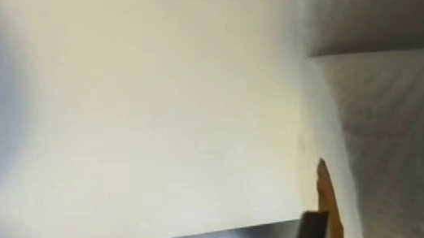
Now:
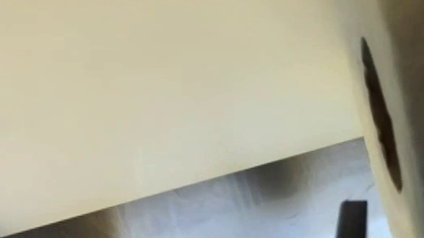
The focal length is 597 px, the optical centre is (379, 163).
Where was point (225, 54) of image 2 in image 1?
[275, 120]
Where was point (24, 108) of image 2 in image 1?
[112, 139]
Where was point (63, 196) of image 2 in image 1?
[96, 227]
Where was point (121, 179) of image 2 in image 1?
[149, 218]
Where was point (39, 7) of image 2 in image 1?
[166, 61]
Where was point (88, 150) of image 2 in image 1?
[138, 185]
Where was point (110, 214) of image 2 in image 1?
out of view
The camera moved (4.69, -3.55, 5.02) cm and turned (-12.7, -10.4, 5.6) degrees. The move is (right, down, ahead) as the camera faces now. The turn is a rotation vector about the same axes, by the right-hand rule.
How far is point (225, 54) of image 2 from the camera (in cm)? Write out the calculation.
Match in image 1: (275, 120)
Lens distortion: small
Corrected for the turn = (275, 120) rotated by (12.7, 10.4, -5.6) degrees = (372, -10)
Parallax in x = 372 - 225 = 147 px
Pixels from centre = 372 - 379 = -7 px
Depth = (focal length * move right - pixels from centre * move ahead) / parallax = (597 * 4.69 - (-7) * 5.02) / 147 = (2799.93 - (-35.14)) / 147 = 2835.07 / 147 = 19.3 cm
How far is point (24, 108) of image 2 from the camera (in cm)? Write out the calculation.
Match in image 1: (112, 139)
Lens distortion: small
Corrected for the turn = (112, 139) rotated by (12.7, 10.4, -5.6) degrees = (221, 29)
Parallax in x = 221 - 24 = 197 px
Pixels from centre = 221 - 379 = -158 px
Depth = (focal length * move right - pixels from centre * move ahead) / parallax = (597 * 4.69 - (-158) * 5.02) / 197 = (2799.93 - (-793.16)) / 197 = 3593.09 / 197 = 18.2 cm
